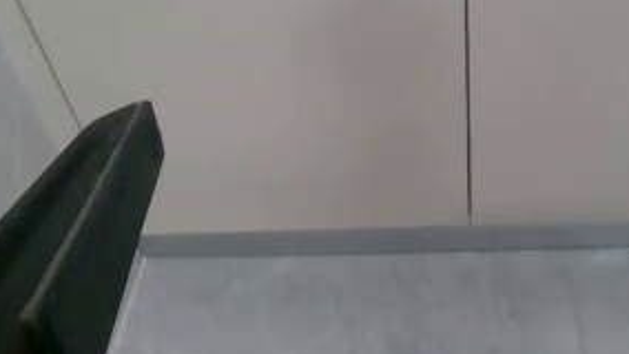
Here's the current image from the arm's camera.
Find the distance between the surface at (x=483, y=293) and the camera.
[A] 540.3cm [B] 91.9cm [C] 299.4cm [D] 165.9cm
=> [B]
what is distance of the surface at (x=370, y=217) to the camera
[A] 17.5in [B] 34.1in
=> [B]
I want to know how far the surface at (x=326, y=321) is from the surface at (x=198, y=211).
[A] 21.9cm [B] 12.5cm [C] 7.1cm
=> [A]
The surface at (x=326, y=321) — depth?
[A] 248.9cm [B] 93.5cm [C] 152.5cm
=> [B]
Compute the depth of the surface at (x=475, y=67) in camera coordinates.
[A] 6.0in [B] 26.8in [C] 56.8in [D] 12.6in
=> [B]
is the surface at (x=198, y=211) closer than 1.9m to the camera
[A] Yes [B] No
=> [A]
